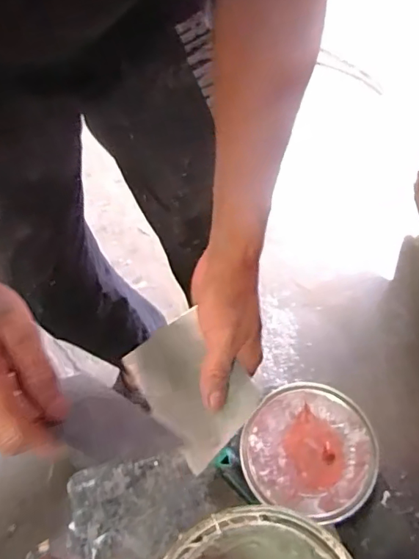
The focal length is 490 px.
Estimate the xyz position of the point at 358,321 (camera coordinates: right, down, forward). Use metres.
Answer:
(0.351, 0.099, 1.121)

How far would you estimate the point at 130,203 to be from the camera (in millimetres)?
1382

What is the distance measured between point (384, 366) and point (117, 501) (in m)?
0.697

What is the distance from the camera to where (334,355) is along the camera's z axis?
107.7 cm

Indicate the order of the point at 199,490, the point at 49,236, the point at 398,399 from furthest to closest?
the point at 398,399, the point at 49,236, the point at 199,490

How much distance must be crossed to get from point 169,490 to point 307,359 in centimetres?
57.6

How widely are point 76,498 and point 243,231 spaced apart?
0.369 metres

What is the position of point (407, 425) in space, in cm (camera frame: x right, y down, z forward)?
(40.8, 30.1, 97.0)

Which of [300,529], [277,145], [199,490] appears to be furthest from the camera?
[199,490]

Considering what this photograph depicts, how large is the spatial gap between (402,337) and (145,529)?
2.485ft

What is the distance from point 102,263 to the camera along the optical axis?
78.9 centimetres

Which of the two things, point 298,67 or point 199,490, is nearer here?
point 298,67

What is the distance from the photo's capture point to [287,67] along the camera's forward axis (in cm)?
38.6

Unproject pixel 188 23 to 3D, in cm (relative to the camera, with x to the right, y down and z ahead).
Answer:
(-1.9, -25.3, 49.3)

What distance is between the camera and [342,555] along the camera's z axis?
0.347 metres

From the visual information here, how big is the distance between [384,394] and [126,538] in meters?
0.666

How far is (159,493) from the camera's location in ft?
1.835

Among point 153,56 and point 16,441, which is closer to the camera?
point 16,441

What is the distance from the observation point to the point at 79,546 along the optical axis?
539 millimetres

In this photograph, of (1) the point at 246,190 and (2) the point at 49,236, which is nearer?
(1) the point at 246,190

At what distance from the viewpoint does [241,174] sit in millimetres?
413

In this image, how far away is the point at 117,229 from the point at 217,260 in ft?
3.229

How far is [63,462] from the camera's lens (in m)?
1.024
